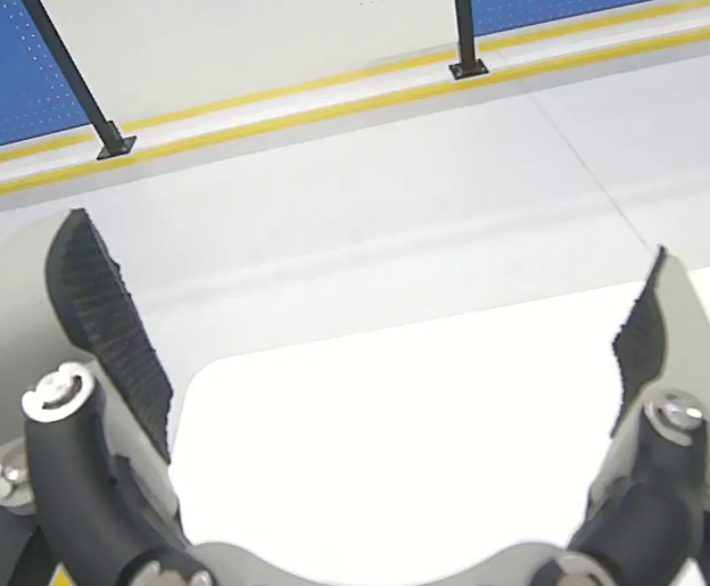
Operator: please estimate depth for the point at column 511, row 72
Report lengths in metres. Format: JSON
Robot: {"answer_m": 1.9}
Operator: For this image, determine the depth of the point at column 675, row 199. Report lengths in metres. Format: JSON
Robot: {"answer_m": 1.3}
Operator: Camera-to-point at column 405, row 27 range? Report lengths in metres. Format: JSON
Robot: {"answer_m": 1.9}
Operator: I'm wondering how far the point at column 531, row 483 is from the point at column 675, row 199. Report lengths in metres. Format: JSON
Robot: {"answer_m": 1.3}
